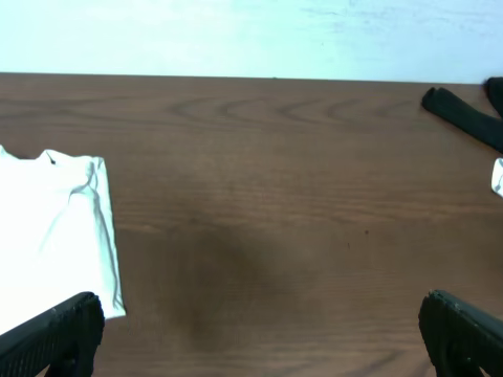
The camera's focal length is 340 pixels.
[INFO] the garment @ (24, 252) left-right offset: left by 272 millimeters
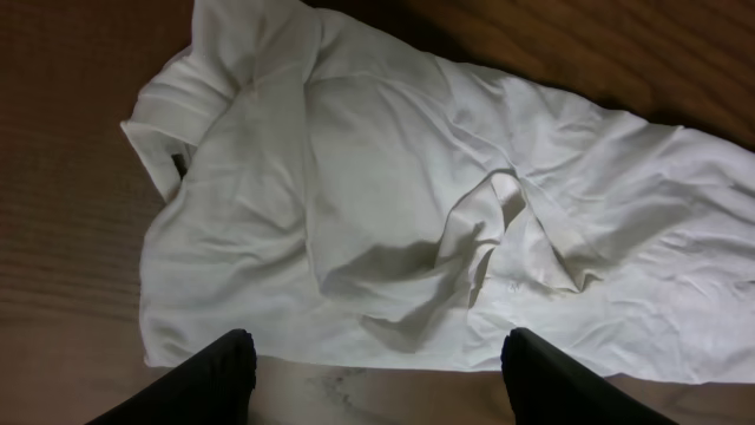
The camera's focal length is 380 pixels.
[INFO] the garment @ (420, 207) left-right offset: right by 21 millimeters
